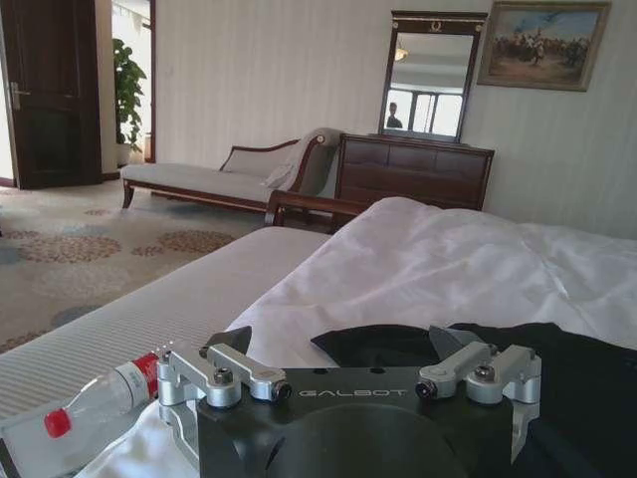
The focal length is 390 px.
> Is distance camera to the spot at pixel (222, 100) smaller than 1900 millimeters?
no
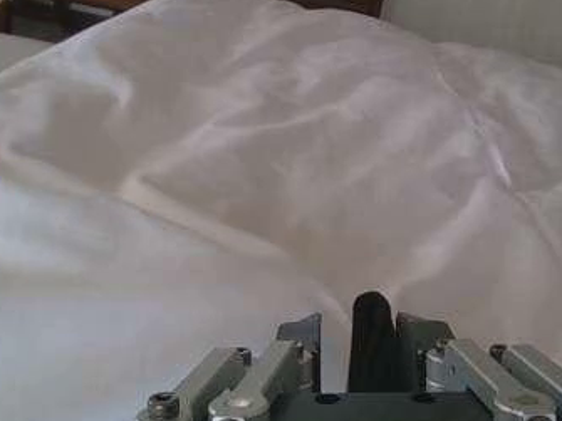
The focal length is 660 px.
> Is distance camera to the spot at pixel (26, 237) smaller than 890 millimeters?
yes
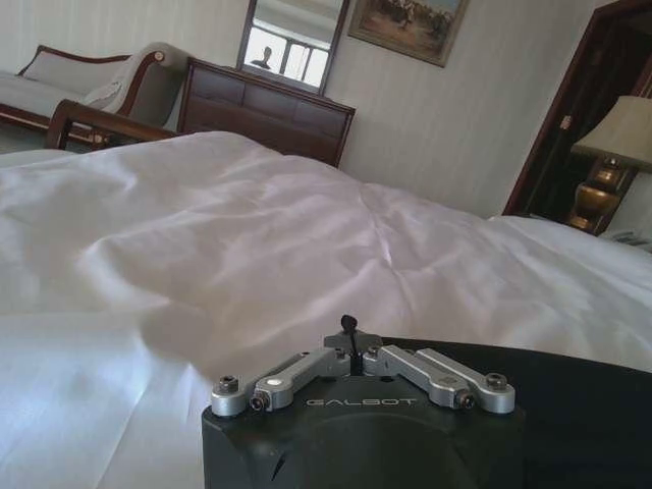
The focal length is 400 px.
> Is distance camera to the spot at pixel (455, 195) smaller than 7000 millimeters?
yes
